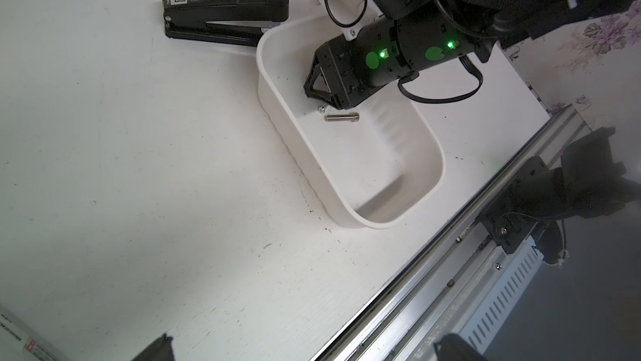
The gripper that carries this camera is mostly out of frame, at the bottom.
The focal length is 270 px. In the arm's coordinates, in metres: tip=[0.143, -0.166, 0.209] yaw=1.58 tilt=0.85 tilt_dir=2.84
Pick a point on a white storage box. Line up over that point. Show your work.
White storage box: pixel (350, 217)
Where the gripper would land: (245, 312)
Offset right in the picture ≈ 0.097 m
Offset up in the picture ≈ 0.088 m
Picture right, in the arm's axes = (cos(yaw), sin(yaw)) = (cos(1.58), sin(1.58)) = (-0.009, 1.000)
Picture up, in the arm's axes = (-sin(yaw), cos(yaw)) = (-1.000, -0.009)
Move = offset right · picture right + offset up · picture up = 0.097 · (-0.009, 1.000) + 0.088 · (-1.000, -0.009) = (-0.089, 0.096) m
New position = tip + move = (0.143, -0.166) + (-0.089, 0.096) = (0.054, -0.070) m
Length of the move = √((-0.089)² + 0.096²) = 0.131 m
Already lined up (within 0.02 m)? 0.131 ≥ 0.02, so no
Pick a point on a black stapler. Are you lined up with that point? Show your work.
Black stapler: pixel (224, 12)
Where the gripper would land: (245, 312)
Offset right in the picture ≈ -0.051 m
Offset up in the picture ≈ 0.312 m
Picture right, in the arm's axes = (cos(yaw), sin(yaw)) = (cos(1.58), sin(1.58)) = (-0.009, 1.000)
Picture up, in the arm's axes = (-sin(yaw), cos(yaw)) = (-1.000, -0.009)
Move = offset right · picture right + offset up · picture up = -0.051 · (-0.009, 1.000) + 0.312 · (-1.000, -0.009) = (-0.312, -0.054) m
New position = tip + move = (0.143, -0.166) + (-0.312, -0.054) = (-0.169, -0.220) m
Length of the move = √((-0.312)² + (-0.054)²) = 0.317 m
Lined up (within 0.02 m)? 0.317 ≥ 0.02, so no
